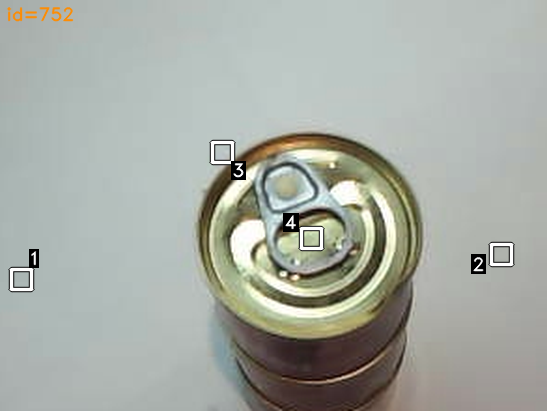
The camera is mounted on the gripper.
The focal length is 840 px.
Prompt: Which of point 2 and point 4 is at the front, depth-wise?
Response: Point 4.

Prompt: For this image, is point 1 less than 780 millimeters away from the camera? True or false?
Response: True.

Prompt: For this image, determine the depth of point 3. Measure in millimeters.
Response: 336 millimeters.

